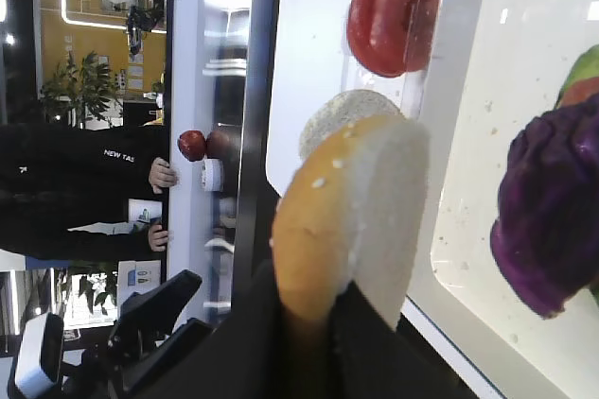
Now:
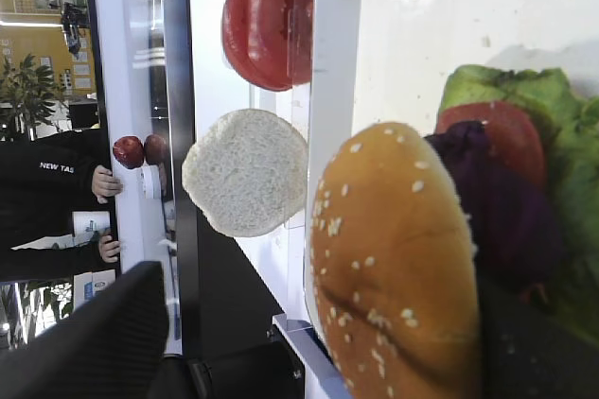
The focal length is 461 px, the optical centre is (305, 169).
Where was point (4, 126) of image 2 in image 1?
[58, 118]
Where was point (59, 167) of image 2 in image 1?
[121, 156]
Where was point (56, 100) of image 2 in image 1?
[111, 97]
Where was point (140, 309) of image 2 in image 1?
on the gripper
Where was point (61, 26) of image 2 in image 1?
[123, 28]
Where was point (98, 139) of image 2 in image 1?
[159, 133]
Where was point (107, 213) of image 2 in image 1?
[160, 203]
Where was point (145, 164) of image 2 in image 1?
[206, 158]
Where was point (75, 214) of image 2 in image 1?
[130, 201]
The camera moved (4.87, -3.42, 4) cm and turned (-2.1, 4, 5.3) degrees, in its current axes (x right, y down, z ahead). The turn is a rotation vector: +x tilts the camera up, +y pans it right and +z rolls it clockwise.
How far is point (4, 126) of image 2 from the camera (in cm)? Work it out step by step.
Match in image 1: (58, 118)
Lens distortion: small
Without the rotation = (58, 118) rotated by (2.1, -4, -5.3) degrees = (9, 124)
Parallax in x = 9 - 4 = 5 px, too small to triangulate
Estimated depth ≈ 516.3 cm
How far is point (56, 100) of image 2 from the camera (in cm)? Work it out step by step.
Match in image 1: (111, 97)
Lens distortion: small
Without the rotation = (111, 97) rotated by (2.1, -4, -5.3) degrees = (64, 97)
Parallax in x = 64 - 56 = 8 px, too small to triangulate
Estimated depth ≈ 519.8 cm
